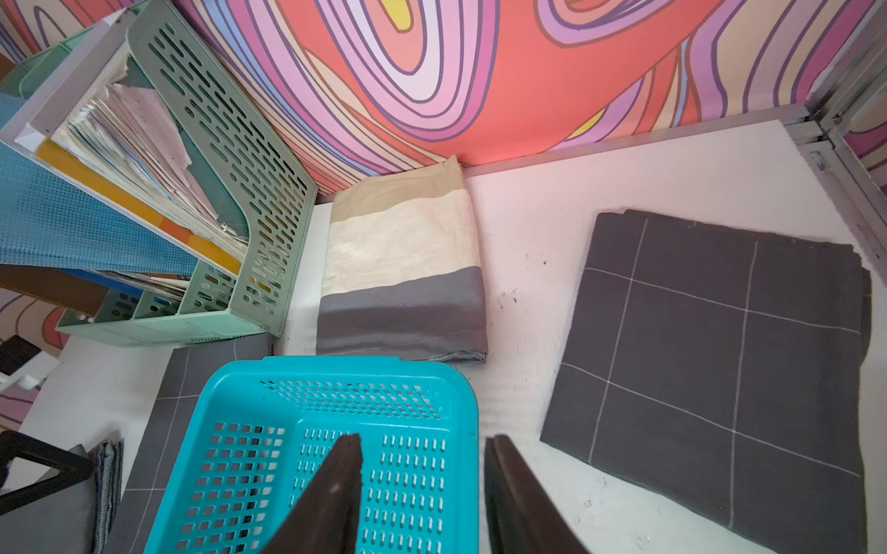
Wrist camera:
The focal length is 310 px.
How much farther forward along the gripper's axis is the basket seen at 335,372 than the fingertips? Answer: About 14.2 centimetres, forward only.
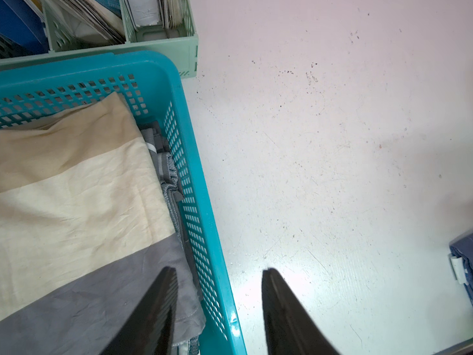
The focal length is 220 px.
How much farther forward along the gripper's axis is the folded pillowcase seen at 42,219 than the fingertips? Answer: About 11.3 centimetres, forward only.
